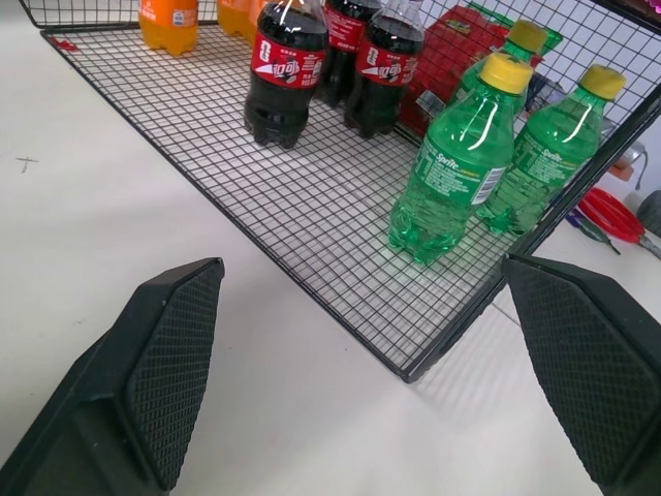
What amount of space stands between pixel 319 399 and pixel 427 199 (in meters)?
0.160

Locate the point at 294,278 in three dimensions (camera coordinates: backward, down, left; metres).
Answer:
(-0.292, 0.022, 0.022)

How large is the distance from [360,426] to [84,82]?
0.385 meters

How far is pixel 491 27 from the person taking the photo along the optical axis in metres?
0.477

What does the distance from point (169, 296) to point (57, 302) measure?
7.79 inches

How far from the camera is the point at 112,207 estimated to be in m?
0.286

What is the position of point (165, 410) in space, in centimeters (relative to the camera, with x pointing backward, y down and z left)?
(-6.8, 2.7, 2.7)

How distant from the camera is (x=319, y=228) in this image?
1.107 ft

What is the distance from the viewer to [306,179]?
379 mm

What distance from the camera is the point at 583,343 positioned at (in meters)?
0.072

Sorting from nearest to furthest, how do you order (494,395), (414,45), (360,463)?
(360,463) < (494,395) < (414,45)

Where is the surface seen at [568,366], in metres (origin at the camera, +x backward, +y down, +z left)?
(-0.076, 0.023, -0.046)

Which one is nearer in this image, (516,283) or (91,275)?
(516,283)

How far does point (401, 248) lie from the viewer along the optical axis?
35.4 centimetres

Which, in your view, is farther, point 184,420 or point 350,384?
point 350,384

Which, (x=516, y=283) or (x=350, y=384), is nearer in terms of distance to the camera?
(x=516, y=283)

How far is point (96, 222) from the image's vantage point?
0.272 m

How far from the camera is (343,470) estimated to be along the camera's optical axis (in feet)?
0.702

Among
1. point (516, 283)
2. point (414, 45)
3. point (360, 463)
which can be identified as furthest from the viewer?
point (414, 45)

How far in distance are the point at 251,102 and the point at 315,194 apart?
9.9cm

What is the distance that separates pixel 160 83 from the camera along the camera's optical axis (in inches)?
16.29

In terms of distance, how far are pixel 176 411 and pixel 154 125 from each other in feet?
1.144

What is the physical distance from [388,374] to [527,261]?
0.616ft
